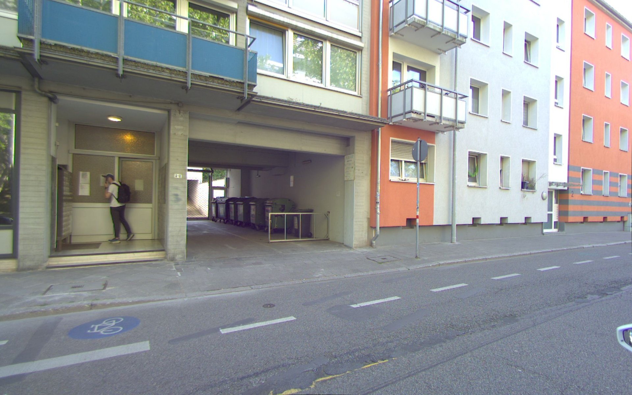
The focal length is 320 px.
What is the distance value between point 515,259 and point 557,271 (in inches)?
63.2

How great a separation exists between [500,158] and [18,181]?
15976mm

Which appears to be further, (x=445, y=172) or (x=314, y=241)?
(x=445, y=172)

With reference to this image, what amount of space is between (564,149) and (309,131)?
580 inches

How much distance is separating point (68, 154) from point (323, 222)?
25.5ft

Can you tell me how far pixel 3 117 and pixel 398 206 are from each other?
33.6 feet

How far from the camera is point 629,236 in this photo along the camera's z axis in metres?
15.2

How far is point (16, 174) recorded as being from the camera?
6.10 metres

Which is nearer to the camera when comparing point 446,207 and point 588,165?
point 446,207

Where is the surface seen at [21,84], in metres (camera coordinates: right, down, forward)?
(-5.63, -2.11, 6.15)

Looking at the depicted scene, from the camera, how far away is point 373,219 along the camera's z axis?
10.3 m

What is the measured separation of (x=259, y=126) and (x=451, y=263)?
6.25 meters

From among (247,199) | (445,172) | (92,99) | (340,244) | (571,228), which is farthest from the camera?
(571,228)

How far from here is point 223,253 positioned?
8.15 m

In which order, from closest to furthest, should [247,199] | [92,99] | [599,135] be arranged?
[92,99] → [247,199] → [599,135]

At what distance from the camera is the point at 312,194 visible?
12.6m

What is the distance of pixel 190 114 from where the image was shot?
8061 mm

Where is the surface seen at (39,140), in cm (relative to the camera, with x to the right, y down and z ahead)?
(-537, -110, 624)

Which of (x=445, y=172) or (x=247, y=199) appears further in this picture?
(x=247, y=199)

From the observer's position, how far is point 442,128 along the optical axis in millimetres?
11433

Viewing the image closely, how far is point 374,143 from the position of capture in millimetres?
10231

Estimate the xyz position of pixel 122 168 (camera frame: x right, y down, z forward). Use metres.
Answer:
(-5.56, -0.86, 9.20)

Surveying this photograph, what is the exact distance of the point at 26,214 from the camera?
616 cm
